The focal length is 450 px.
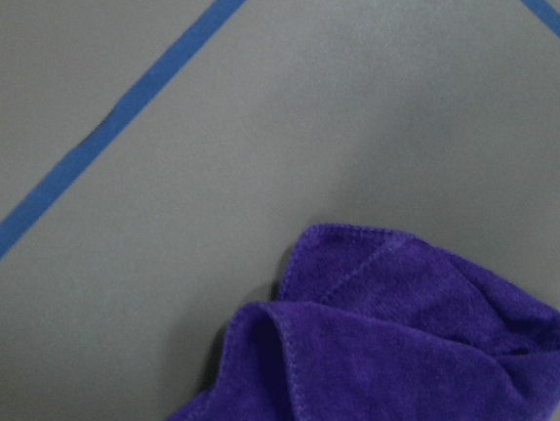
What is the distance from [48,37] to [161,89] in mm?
50

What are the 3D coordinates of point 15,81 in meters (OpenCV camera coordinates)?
(-0.109, -0.053, 0.186)

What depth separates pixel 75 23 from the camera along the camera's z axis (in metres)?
0.191

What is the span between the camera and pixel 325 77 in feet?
0.678

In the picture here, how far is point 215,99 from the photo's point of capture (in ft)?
0.650

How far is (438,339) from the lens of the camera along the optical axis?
7.12 inches

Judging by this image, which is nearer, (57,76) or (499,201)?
(57,76)

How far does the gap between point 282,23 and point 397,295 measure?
0.428ft

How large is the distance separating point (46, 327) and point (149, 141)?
0.086 metres

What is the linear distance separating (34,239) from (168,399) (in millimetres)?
85

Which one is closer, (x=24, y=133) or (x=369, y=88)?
(x=24, y=133)

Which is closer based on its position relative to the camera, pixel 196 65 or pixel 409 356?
pixel 409 356

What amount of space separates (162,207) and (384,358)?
0.359ft

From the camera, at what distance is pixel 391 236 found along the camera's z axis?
0.628 ft

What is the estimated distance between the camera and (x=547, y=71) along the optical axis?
225 mm

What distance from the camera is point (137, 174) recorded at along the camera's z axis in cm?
19.1

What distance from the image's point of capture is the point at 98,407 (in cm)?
18.2

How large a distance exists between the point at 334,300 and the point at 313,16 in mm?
128

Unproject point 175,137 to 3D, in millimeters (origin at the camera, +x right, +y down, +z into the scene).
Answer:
(-45, -31, 194)

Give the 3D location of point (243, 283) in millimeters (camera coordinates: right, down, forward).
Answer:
(-16, 32, 194)

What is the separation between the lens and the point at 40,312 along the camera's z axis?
0.594 ft
